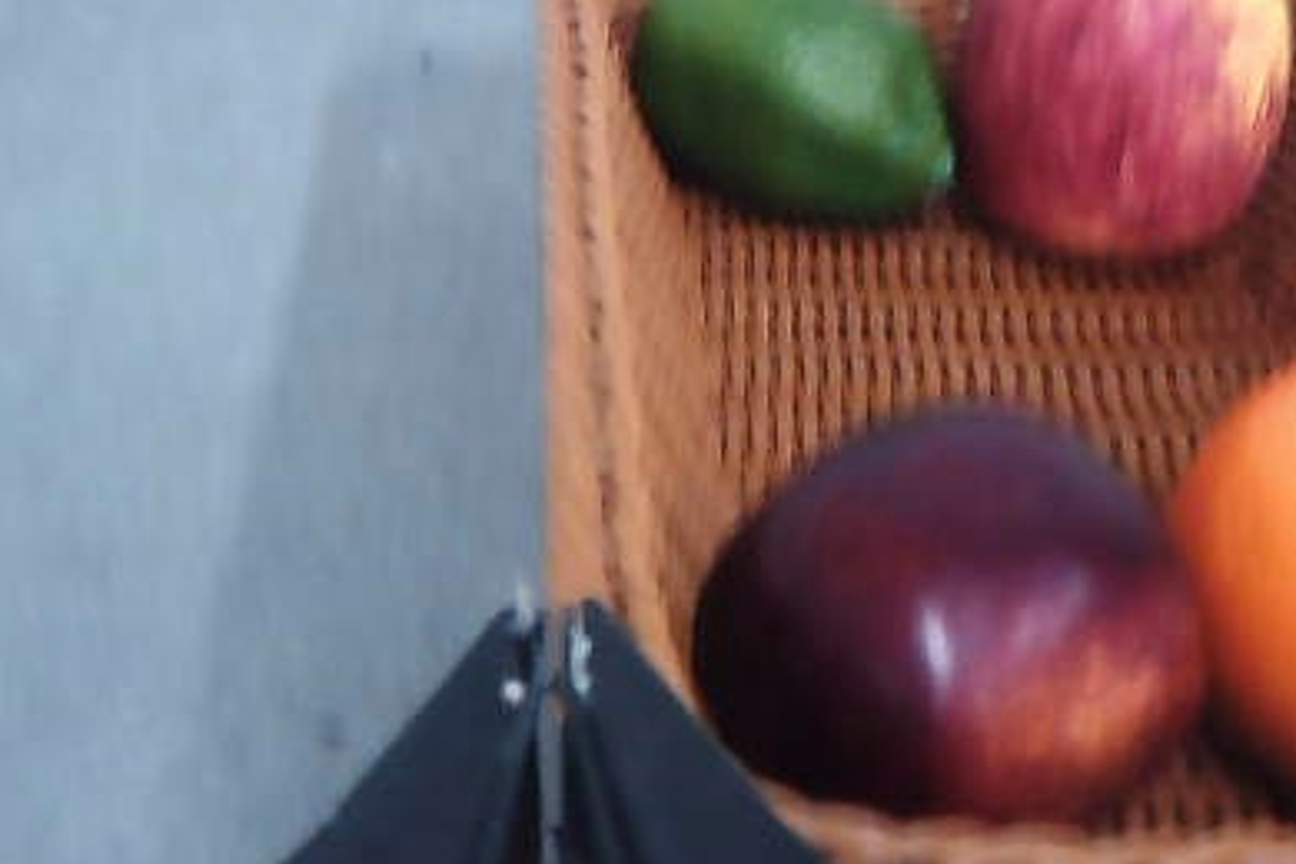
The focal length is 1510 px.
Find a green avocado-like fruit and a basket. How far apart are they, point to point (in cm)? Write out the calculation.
Green avocado-like fruit: pixel (782, 81), depth ≈ 34.1 cm
Basket: pixel (726, 340), depth ≈ 32.9 cm
Offset across the image ≈ 6.0 cm
Depth offset = 34.1 − 32.9 = 1.2 cm
Total distance = √(offset across the image² + depth offset²) = √(6.0² + 1.2²) = 6.1 cm
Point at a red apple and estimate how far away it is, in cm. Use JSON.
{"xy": [1124, 71], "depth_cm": 31.8}
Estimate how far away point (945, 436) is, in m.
0.212
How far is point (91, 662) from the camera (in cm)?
26.5
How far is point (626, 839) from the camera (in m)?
0.088
